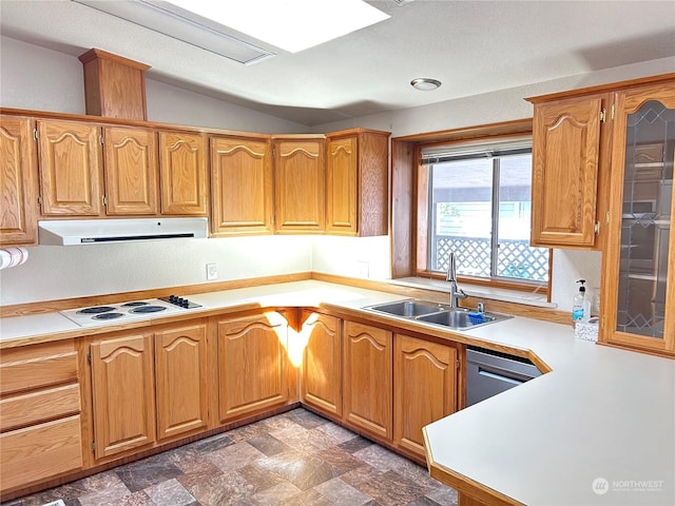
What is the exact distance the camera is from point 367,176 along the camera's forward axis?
3.50 meters

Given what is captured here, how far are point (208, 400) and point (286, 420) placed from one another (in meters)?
0.63

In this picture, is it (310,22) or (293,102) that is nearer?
(310,22)

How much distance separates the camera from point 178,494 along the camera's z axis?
2.59 meters

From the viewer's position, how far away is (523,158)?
3.07m

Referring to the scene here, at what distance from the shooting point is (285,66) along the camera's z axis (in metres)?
2.93

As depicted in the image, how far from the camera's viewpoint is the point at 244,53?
9.09 feet

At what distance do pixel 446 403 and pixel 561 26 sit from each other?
1916mm

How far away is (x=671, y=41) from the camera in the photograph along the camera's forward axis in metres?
2.11

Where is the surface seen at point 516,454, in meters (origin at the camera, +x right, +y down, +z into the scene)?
(0.48, 0.55, 1.30)

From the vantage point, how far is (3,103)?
110 inches

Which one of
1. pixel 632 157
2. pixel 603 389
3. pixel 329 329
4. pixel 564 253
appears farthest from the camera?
pixel 329 329

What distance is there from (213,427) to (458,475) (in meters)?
2.38

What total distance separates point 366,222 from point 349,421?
4.57 ft

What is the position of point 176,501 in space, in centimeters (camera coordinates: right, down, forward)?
(-85, 131, 253)

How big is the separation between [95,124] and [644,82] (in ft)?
9.42

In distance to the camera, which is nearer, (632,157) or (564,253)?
(632,157)

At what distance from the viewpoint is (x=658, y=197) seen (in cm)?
205

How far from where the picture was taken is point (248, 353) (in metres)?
3.32

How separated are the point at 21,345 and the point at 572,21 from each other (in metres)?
2.99

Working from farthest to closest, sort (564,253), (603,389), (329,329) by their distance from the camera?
(329,329) → (564,253) → (603,389)

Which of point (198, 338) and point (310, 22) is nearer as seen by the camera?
point (310, 22)

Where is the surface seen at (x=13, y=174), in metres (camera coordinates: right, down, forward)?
(-1.75, -0.42, 2.59)
